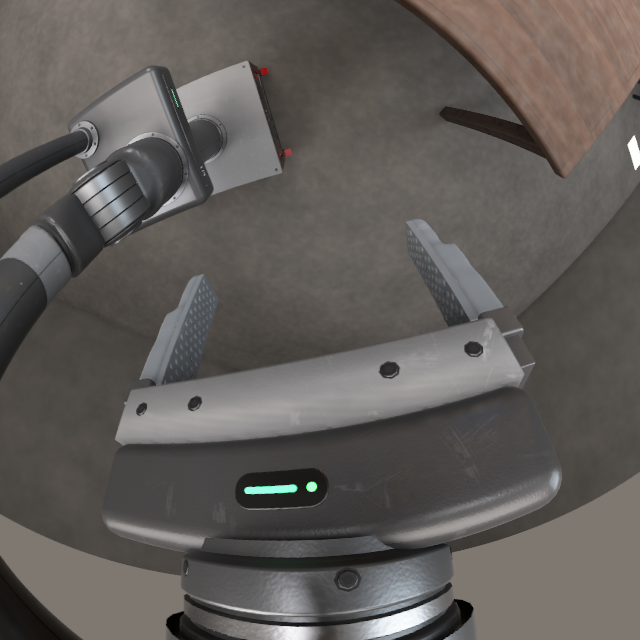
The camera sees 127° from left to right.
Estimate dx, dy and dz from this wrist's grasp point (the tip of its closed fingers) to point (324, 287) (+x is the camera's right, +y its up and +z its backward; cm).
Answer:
(3.6, 16.7, -161.2)

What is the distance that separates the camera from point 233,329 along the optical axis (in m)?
1.963

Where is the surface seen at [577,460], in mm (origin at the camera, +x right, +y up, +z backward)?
(1703, -929, -1213)

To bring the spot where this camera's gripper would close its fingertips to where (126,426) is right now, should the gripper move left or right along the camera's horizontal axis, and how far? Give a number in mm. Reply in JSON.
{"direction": "left", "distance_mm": 49}

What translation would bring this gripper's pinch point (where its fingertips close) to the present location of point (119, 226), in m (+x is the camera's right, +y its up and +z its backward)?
(-0.283, 0.105, -0.185)

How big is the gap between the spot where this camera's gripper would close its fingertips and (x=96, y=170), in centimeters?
38.3

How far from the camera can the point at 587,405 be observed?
130.2cm

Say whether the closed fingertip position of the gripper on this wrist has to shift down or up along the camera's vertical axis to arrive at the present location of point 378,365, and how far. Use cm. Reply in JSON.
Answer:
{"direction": "down", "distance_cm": 4.2}

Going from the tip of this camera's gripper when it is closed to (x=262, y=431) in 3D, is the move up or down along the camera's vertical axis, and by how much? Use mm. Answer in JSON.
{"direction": "down", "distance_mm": 56}

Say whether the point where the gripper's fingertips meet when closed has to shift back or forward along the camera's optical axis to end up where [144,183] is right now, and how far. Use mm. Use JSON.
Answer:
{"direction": "forward", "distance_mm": 246}

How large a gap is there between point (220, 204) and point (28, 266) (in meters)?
1.264

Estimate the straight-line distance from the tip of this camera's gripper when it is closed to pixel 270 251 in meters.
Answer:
1.477

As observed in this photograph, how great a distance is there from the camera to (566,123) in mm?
416

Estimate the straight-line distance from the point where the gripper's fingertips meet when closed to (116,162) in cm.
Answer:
40.1

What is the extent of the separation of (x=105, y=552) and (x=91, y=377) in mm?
1121

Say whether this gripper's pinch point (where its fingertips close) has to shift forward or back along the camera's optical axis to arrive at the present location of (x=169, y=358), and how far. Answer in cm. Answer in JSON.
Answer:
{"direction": "back", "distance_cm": 4.4}

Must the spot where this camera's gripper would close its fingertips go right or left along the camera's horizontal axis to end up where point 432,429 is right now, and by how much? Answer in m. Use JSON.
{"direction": "right", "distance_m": 0.030}

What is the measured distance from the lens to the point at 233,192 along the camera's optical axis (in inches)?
51.29

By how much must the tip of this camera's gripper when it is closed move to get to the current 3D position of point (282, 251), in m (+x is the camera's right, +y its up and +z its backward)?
(-0.200, 0.348, -1.417)

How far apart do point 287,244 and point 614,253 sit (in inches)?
95.22
